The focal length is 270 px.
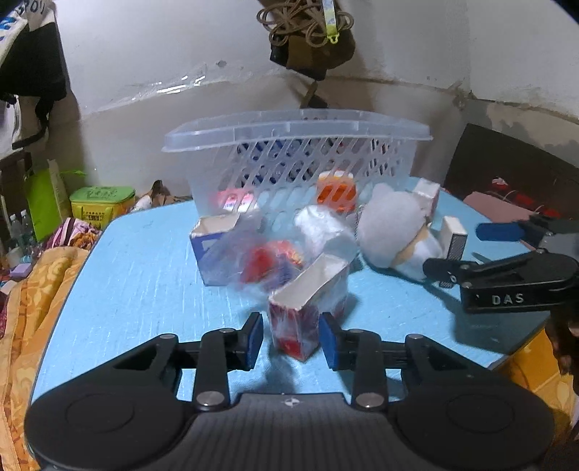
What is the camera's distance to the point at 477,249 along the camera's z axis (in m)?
0.268

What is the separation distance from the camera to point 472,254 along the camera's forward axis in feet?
0.854

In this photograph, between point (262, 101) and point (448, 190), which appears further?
point (448, 190)

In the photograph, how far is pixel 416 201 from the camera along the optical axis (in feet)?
0.688

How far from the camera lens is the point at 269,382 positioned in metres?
0.154

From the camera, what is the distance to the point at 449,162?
1.147m

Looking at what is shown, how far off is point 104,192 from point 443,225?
3.565 feet

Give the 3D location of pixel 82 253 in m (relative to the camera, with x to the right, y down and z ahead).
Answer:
(-0.661, -0.013, 0.677)

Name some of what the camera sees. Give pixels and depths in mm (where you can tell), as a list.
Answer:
- crinkled clear bag (267, 257)
- blue bench (144, 275): 246 mm
- clear plastic basket (297, 159)

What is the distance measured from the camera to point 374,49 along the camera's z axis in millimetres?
813

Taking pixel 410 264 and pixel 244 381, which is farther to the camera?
pixel 410 264

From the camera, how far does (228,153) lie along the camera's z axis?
0.211 metres

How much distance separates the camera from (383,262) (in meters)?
0.227

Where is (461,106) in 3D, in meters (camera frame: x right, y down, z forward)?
(0.852, -0.748, 0.980)

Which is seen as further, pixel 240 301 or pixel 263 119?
pixel 263 119

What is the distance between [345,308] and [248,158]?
5.78 inches

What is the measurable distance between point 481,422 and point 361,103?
1144mm

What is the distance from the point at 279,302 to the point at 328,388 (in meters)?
0.062
